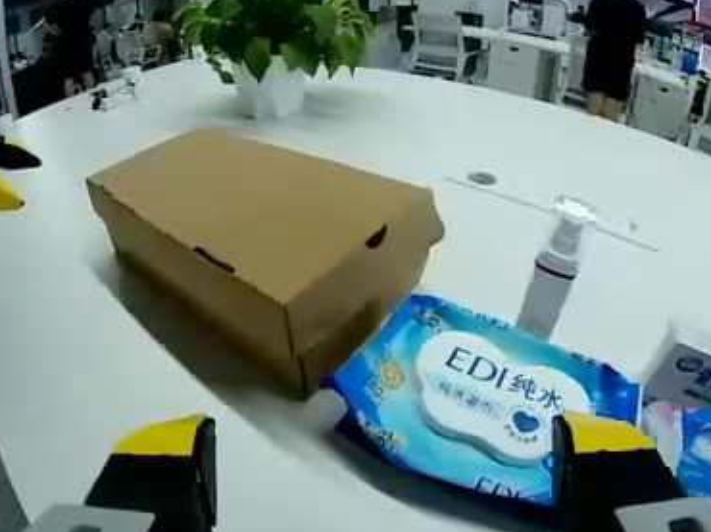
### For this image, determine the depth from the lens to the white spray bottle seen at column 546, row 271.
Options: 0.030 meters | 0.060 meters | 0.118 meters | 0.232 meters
0.232 meters

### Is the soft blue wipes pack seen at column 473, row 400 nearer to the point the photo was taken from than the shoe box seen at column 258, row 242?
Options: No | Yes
Yes

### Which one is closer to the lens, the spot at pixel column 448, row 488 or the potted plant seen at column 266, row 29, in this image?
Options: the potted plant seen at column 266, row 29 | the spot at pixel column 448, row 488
the spot at pixel column 448, row 488

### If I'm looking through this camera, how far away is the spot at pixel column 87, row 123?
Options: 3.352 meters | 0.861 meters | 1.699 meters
0.861 meters

